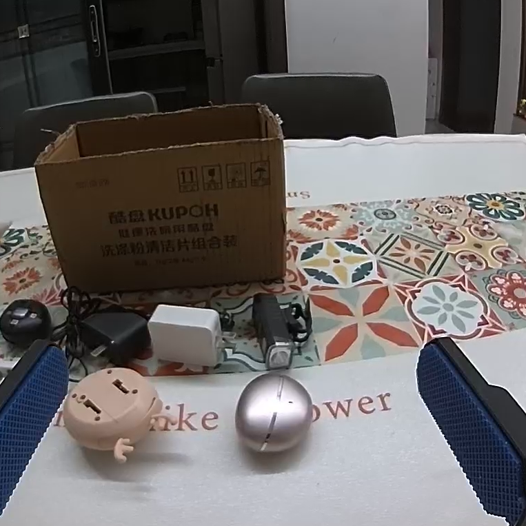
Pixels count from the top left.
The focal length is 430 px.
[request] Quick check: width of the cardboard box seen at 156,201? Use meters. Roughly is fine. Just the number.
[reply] 0.23
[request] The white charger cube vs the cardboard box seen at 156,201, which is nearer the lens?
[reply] white charger cube
